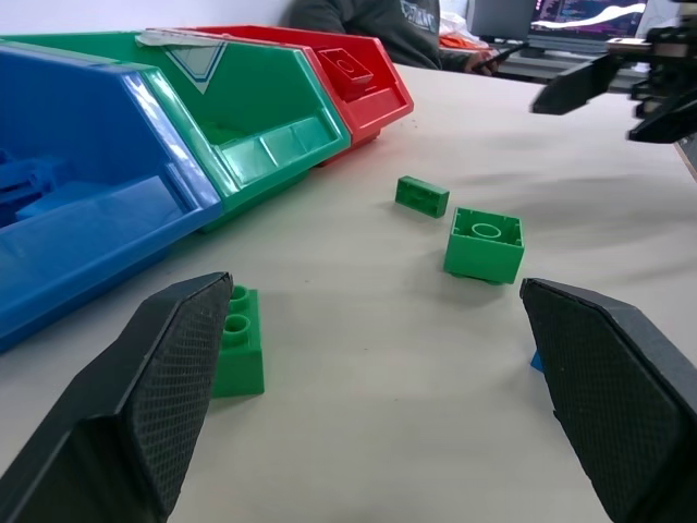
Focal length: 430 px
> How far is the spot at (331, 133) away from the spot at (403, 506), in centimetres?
About 21.4 cm, straight-line.
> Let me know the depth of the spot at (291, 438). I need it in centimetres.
Close to 12.5 cm.
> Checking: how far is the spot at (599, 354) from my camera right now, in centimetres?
Somewhere near 7.2 cm.
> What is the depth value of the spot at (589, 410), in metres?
Around 0.074 m.
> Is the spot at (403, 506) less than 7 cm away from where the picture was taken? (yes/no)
no
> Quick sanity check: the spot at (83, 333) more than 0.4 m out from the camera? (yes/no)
no
